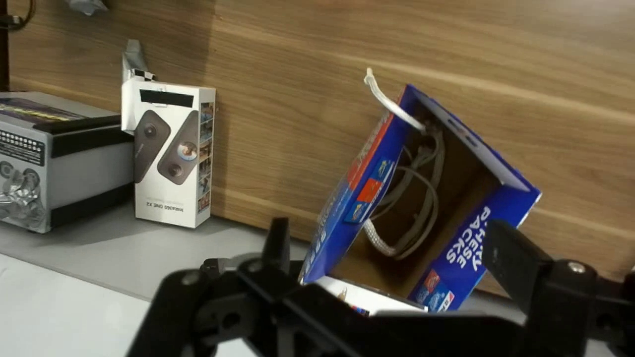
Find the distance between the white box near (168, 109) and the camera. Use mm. approx. 580mm
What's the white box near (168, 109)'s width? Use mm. approx. 126mm
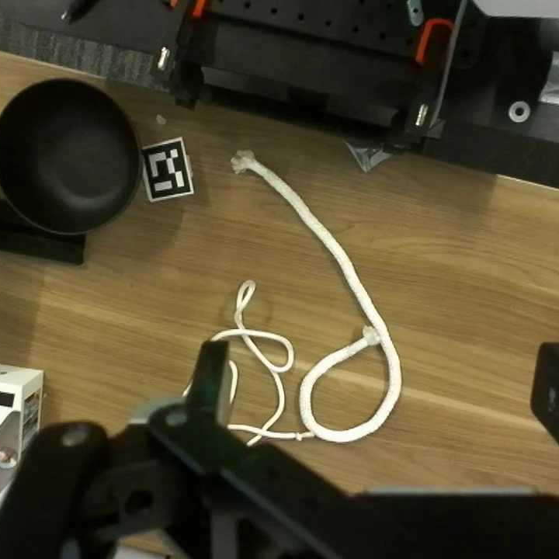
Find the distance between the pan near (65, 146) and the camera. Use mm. approx. 695mm
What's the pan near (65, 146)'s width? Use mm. approx. 166mm
